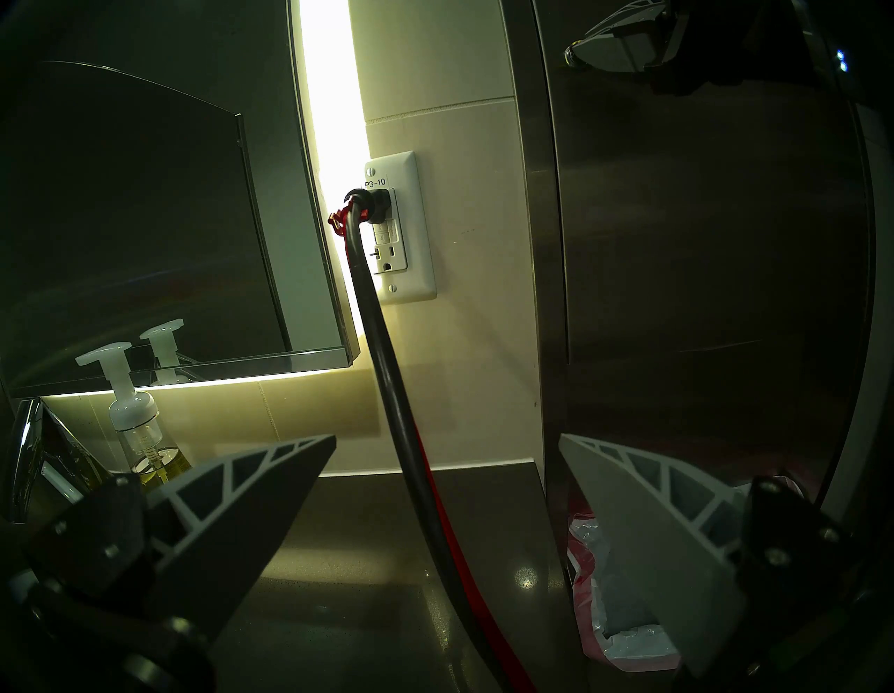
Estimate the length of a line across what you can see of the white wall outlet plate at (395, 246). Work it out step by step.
Physical size ≈ 12.1 cm
Edge pixels: (382, 157), (405, 302)
Size in pixels = √((405 - 382)² + (302 - 157)²) = 147 px
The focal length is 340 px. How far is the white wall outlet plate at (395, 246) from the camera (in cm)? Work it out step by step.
Depth = focal length × physical size / size in pixels = 340 × 12.1 / 147 = 28.0 cm
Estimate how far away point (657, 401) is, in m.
0.320
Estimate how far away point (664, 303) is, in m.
0.288
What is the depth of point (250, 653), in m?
0.185
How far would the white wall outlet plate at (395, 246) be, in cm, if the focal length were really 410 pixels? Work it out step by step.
Depth = focal length × physical size / size in pixels = 410 × 12.1 / 147 = 33.7 cm
